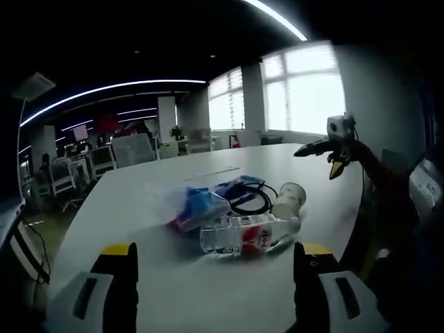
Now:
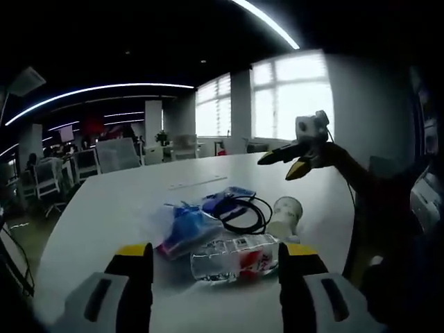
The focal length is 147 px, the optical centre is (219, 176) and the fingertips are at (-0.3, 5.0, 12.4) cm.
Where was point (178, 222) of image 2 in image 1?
[190, 199]
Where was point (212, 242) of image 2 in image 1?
[219, 218]
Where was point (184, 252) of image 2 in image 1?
[195, 226]
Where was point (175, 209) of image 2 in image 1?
[188, 190]
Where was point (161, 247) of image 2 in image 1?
[176, 220]
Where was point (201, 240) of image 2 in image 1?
[210, 216]
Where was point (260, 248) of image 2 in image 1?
[261, 224]
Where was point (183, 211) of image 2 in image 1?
[195, 191]
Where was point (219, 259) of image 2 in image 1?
[225, 233]
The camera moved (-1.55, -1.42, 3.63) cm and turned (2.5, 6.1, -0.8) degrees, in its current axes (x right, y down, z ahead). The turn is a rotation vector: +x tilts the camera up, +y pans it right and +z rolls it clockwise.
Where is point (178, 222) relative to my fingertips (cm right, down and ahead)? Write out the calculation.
Same point in image 1: (190, 199)
Lens distortion: too large to triangulate
Depth by eye: about 18.3 cm
Right of the camera: about -5.5 cm
Down from the camera: about 6.1 cm
Offset = (right, down, depth) - fingertips = (-5.5, 6.1, 18.3) - (-0.3, 5.0, 12.4) = (-5.2, 1.1, 5.9) cm
Would closing now pinch that exact spot? no
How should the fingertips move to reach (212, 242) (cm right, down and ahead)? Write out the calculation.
Same point in image 1: (219, 218)
Lens distortion: too large to triangulate
Depth by eye: about 19.8 cm
Right of the camera: about -1.0 cm
Down from the camera: about 9.6 cm
Offset = (right, down, depth) - fingertips = (-1.0, 9.6, 19.8) - (-0.3, 5.0, 12.4) = (-0.7, 4.6, 7.4) cm
Would closing now pinch that exact spot? no
